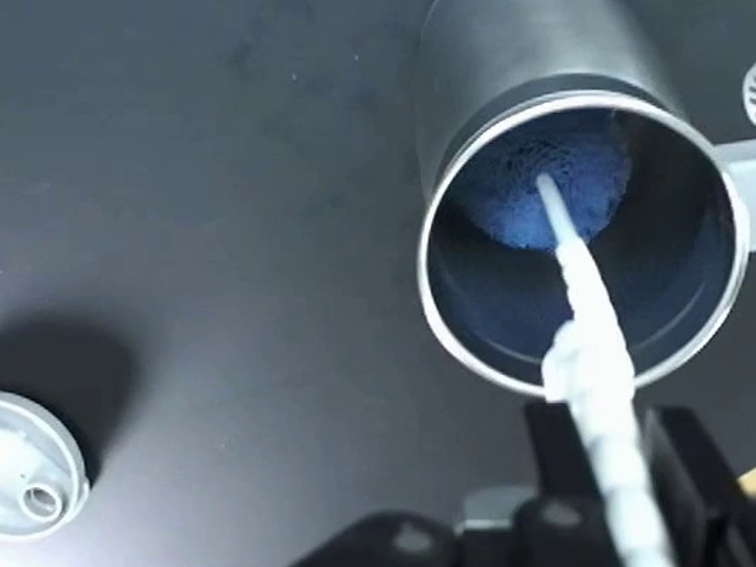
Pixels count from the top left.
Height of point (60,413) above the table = 0.0 inches
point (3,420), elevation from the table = 0.6 inches
